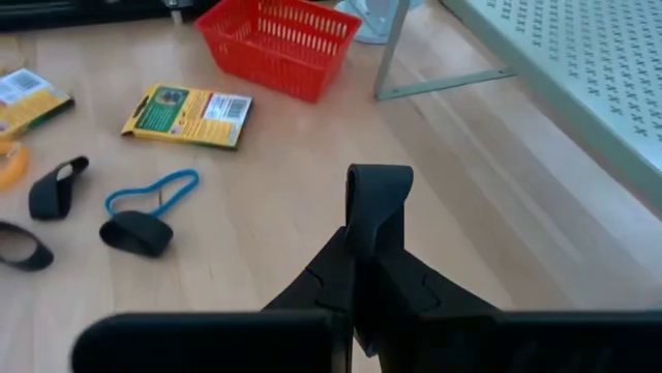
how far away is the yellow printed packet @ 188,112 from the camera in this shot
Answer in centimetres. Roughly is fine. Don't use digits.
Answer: Thirty-three centimetres.
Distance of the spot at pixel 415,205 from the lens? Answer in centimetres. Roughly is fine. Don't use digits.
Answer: Thirty-one centimetres.
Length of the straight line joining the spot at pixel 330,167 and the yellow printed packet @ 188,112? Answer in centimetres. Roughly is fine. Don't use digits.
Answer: Fifteen centimetres.
